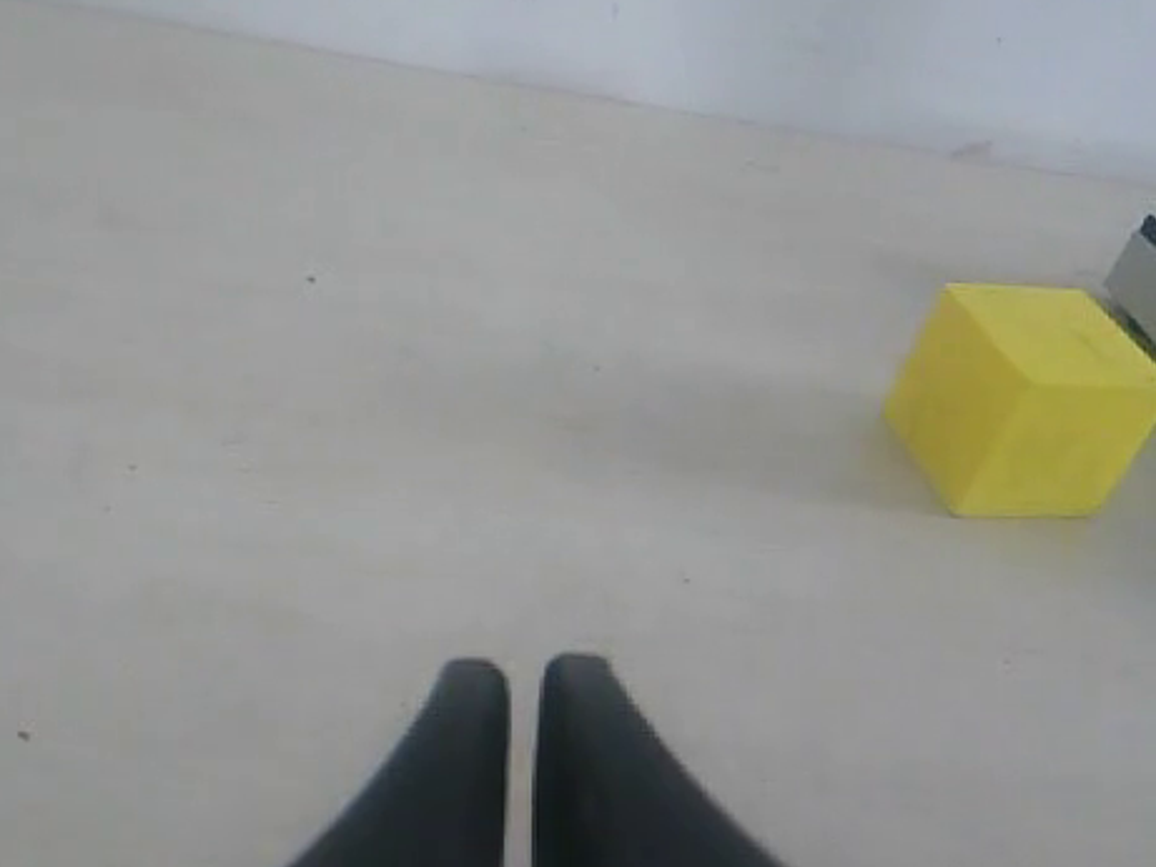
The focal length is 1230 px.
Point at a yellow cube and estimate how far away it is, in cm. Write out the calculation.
Pixel: (1026, 404)
Edges: (920, 338), (1122, 469)
Span in the image = √((1122 - 920)² + (469 - 338)²) = 241 px
Actual span ≈ 8.3 cm
Depth = focal length · actual span / span in the image = 1230 · 8.3 / 241 = 42.4 cm
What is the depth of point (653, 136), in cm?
65.8
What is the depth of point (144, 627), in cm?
32.7
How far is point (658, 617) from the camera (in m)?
0.369
